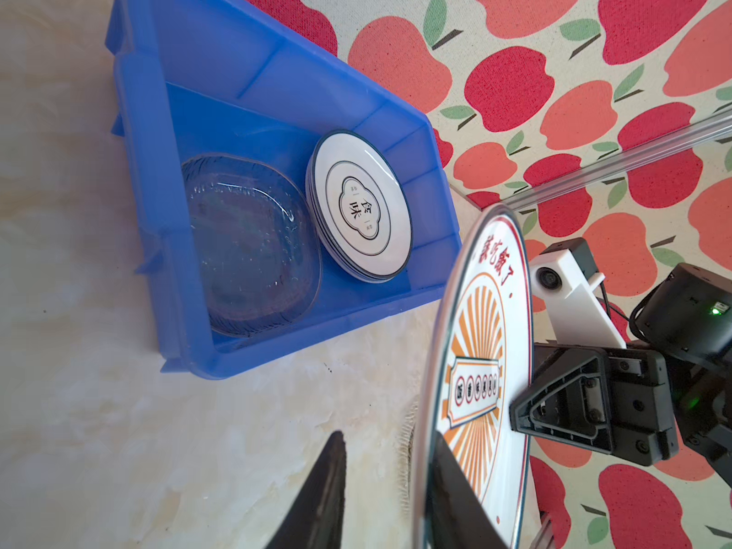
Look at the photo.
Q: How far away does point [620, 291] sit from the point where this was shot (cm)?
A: approximately 66.9 centimetres
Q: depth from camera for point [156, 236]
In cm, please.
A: approximately 16.5 centimetres
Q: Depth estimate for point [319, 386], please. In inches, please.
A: approximately 12.8 inches
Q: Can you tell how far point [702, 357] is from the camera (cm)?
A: approximately 21.4 centimetres
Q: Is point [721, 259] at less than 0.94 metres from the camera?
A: yep
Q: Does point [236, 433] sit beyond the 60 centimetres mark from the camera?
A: nope
